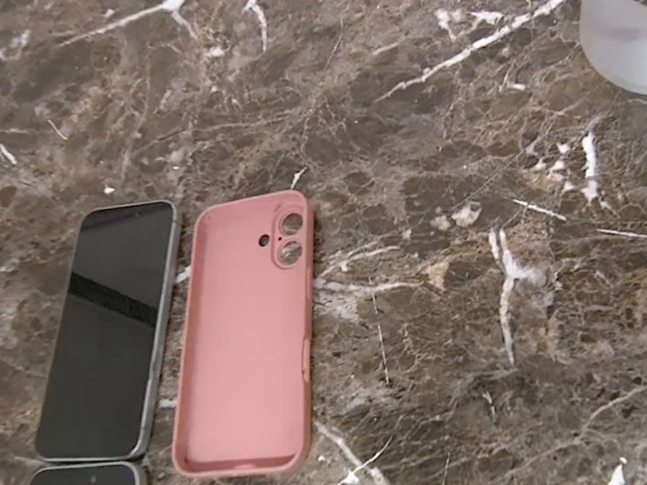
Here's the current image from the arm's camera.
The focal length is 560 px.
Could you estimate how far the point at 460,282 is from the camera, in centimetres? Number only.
28.6

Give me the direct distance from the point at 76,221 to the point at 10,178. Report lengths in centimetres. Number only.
7.6

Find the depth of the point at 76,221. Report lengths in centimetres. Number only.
40.7

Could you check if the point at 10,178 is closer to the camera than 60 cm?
Yes

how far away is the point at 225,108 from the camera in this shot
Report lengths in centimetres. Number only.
40.1

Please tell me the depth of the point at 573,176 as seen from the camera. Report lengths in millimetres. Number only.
288

